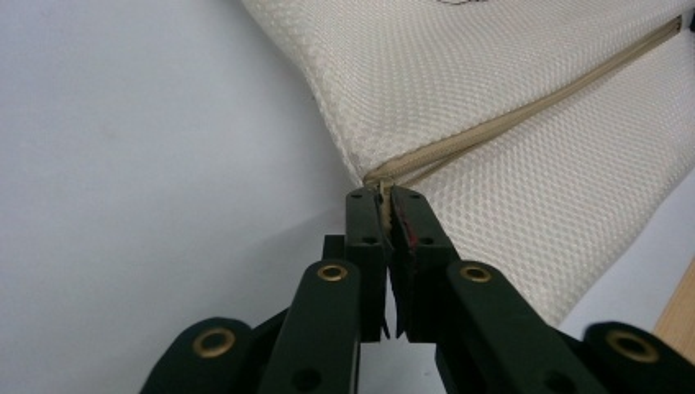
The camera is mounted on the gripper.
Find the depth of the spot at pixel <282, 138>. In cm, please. 15.0 centimeters from the camera.
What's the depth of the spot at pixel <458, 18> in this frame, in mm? Roughly 216 millimeters from the viewpoint.
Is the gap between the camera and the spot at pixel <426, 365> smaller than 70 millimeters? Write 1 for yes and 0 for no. 0
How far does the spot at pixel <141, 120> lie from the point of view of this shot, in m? 0.136 meters, roughly.
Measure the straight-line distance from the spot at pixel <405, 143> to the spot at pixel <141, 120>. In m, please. Roughly 0.102 meters.
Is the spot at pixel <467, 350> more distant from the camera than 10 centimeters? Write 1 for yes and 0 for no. 0
